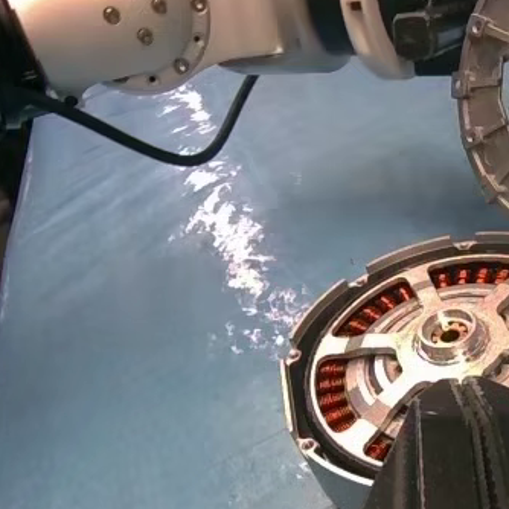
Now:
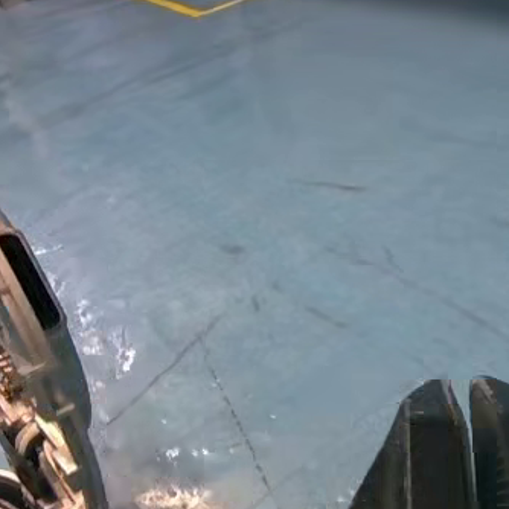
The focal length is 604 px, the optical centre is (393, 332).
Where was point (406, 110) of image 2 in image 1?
out of view
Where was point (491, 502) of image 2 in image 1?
on the gripper
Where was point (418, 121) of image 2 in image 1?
out of view
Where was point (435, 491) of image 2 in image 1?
on the gripper
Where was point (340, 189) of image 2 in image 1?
out of view
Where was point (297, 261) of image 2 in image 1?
out of view
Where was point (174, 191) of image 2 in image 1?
out of view
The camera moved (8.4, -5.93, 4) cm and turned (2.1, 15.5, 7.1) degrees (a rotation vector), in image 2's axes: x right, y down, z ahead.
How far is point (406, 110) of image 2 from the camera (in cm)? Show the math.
In image 1: out of view, so can't triangulate
Depth: about 35.2 cm
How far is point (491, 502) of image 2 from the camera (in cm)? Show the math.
In image 1: it moves with the camera, so can't triangulate
Depth: about 7.5 cm
